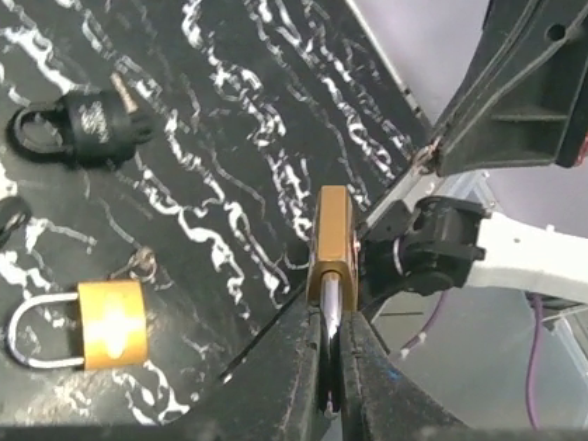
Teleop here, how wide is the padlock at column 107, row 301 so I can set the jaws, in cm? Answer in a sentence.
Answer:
A gripper closing on the padlock at column 107, row 301 needs an opening of about 5.7 cm.
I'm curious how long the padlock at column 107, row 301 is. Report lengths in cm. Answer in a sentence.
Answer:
In the real world, the longest dimension of the padlock at column 107, row 301 is about 9.7 cm.
